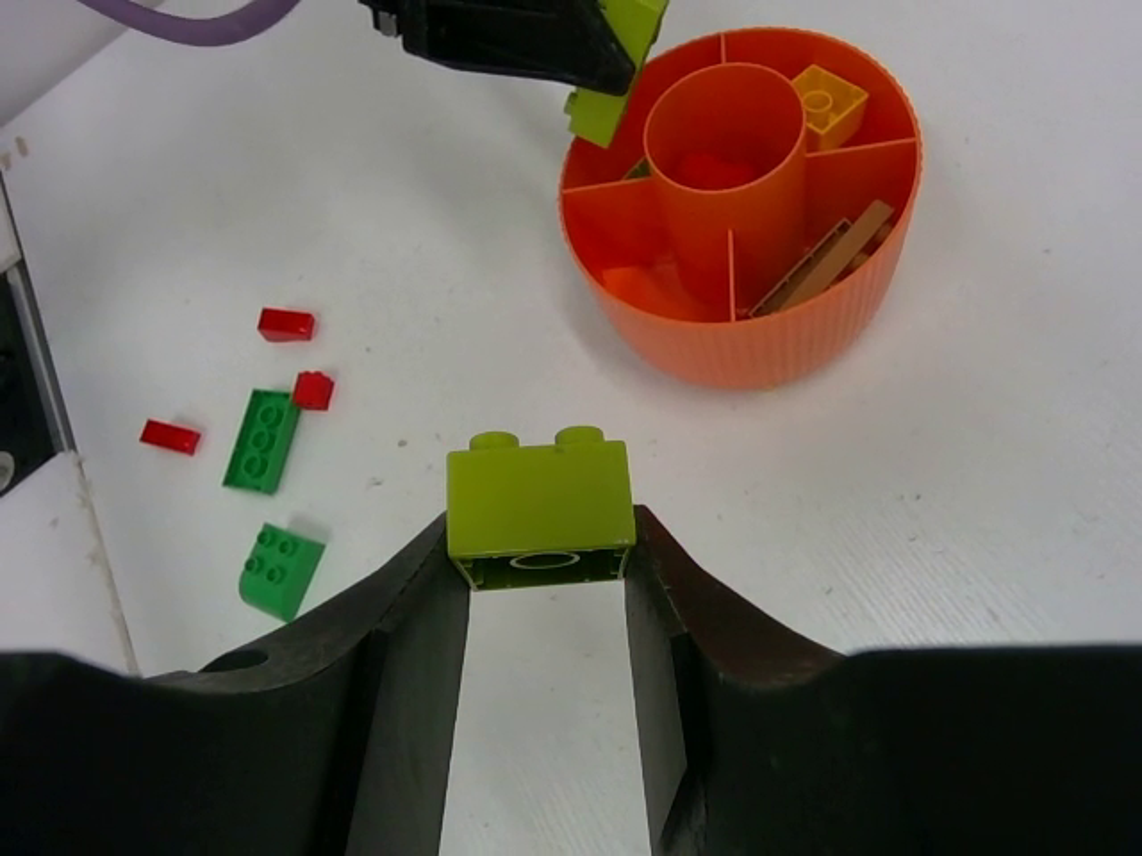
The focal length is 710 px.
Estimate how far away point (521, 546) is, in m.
0.12
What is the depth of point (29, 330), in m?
0.53
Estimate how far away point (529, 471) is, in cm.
12.4
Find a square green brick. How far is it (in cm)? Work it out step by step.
Location: (541, 516)
Endpoints: (447, 514), (633, 501)
Size in the image = √((633 - 447)² + (514 - 501)²) = 186 px
Physical size ≈ 3.2 cm
Depth = focal length × physical size / size in the image = 710 × 3.2 / 186 = 12.2 cm
